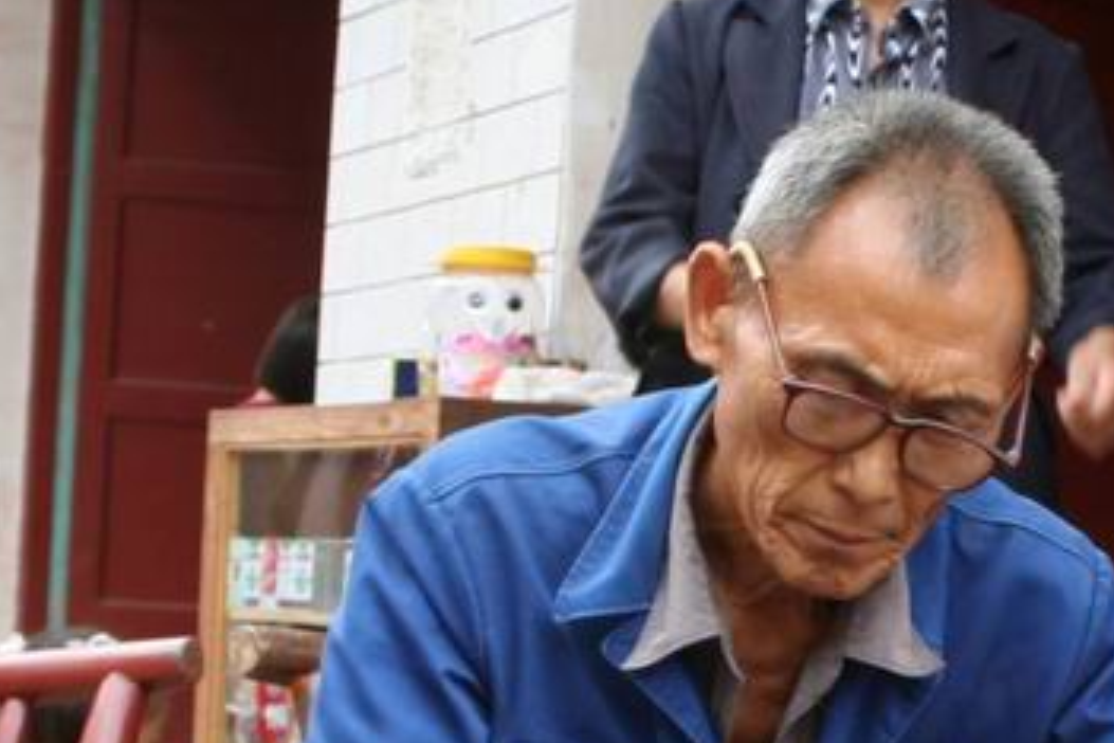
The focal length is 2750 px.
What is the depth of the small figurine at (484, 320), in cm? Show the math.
Opposite edges: (484, 243), (484, 397)
Physical span ≈ 23.5 cm
Apparent span = 397 - 243 = 154 px
Distance from the camera = focal length × physical span / apparent span = 2750 × 23.5 / 154 = 419.6 cm
